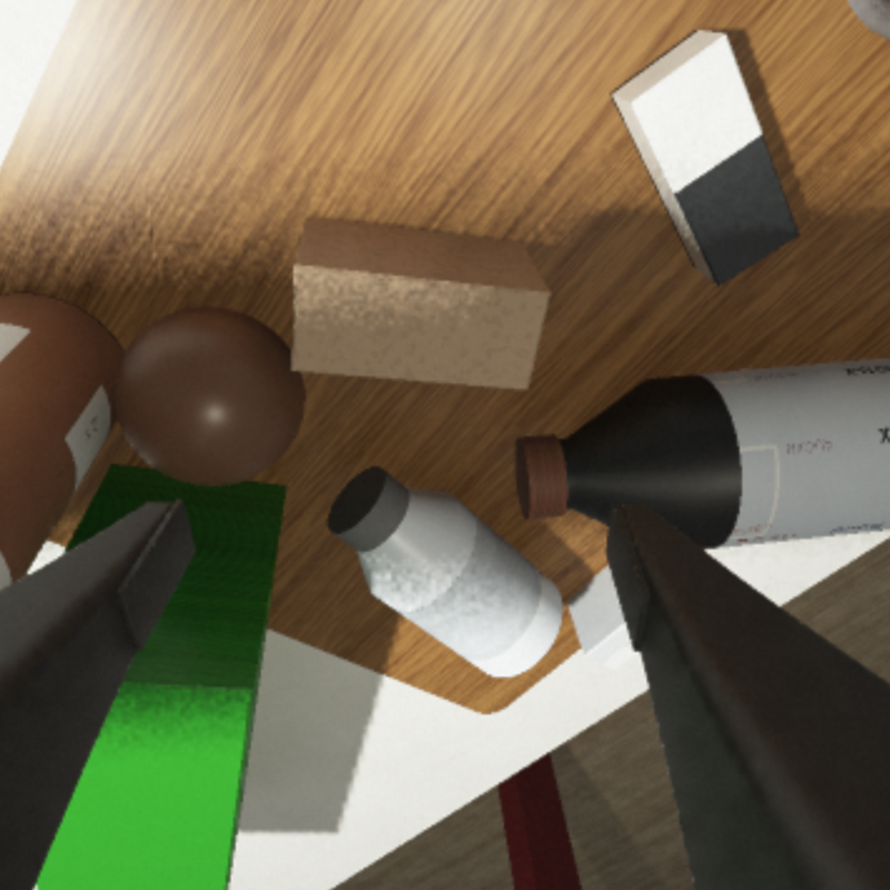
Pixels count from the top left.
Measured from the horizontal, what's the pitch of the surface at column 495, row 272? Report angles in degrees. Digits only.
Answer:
90
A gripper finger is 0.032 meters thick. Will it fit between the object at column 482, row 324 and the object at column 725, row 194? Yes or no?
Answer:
yes
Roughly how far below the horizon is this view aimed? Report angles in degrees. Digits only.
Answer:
55
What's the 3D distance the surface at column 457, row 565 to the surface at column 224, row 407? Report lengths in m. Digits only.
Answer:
0.103
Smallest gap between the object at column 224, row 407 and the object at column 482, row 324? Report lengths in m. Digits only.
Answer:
0.005
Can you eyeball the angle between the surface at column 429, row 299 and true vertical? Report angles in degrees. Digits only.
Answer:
90
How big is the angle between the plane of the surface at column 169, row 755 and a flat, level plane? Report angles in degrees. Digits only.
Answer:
0
